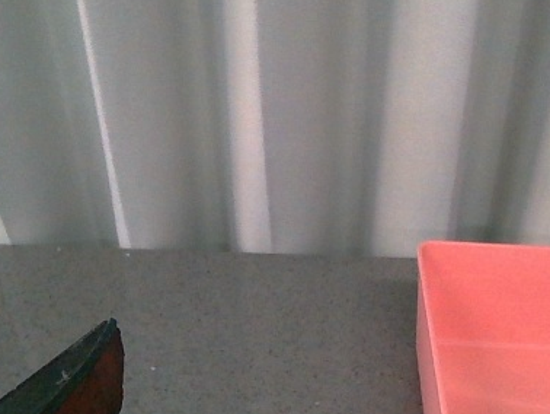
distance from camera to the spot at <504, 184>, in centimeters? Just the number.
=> 65.4
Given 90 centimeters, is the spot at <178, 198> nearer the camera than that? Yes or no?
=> yes
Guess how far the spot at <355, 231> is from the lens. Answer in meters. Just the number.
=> 0.682
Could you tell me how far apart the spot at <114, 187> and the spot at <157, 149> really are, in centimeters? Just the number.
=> 6.4
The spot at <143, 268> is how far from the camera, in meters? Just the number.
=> 0.657
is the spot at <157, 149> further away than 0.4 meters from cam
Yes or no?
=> yes
